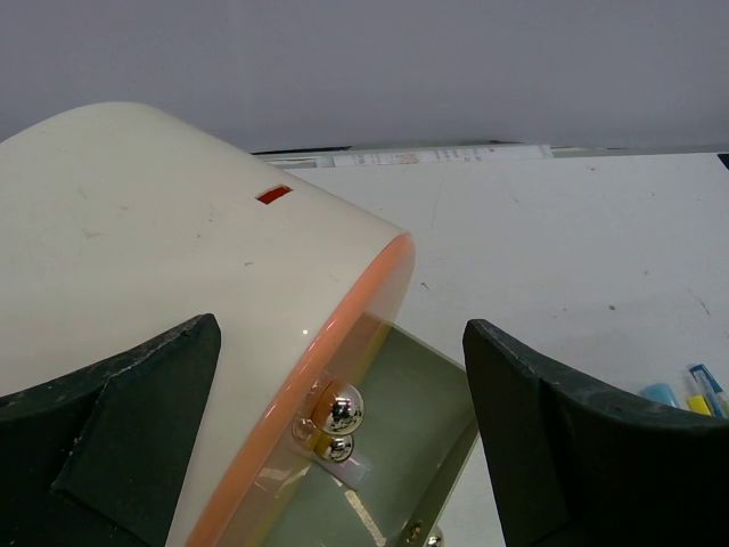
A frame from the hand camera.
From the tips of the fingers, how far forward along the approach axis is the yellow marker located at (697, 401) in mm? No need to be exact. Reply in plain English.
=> The forward distance from the fingertips along the gripper's axis to the yellow marker located at (697, 401) is 99 mm.
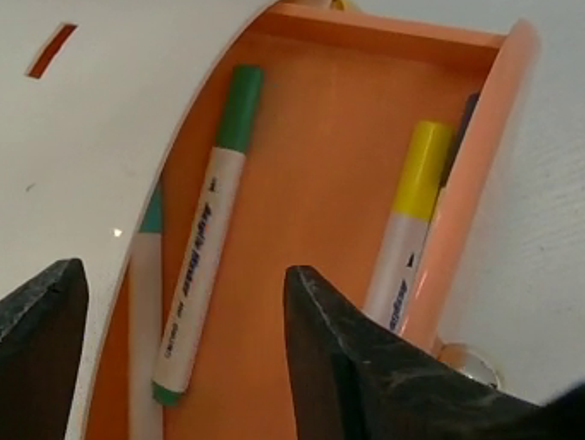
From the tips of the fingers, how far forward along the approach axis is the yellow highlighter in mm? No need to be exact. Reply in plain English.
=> The forward distance from the fingertips along the gripper's axis to the yellow highlighter is 61 mm.
